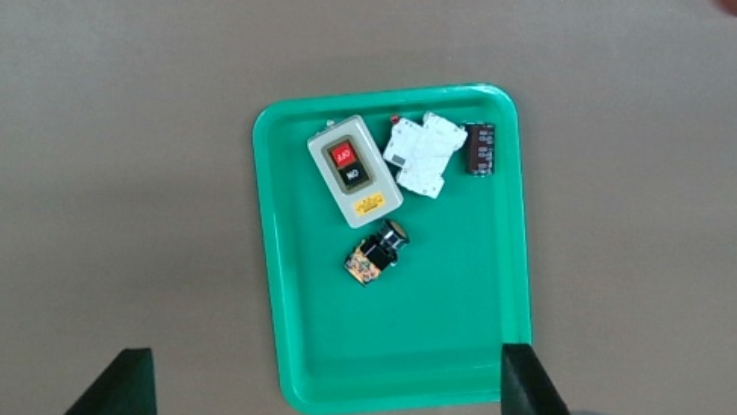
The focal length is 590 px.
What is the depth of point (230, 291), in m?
0.631
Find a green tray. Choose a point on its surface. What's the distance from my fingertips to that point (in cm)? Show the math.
Where the fingertips would meet: at (331, 357), depth: about 16.4 cm
Green tray: at (412, 340), depth: about 63.3 cm
Forward = object depth - fingertip depth = 63.3 - 16.4 = 46.9 cm
Right of the fingertips: about 5.8 cm
Down from the fingertips: about 15.9 cm
Distance = sqrt(forward^2 + right^2 + down^2) = sqrt(46.9^2 + 5.8^2 + 15.9^2) = 49.9 cm
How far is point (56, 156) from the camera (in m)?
0.618
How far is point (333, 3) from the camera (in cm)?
59.9
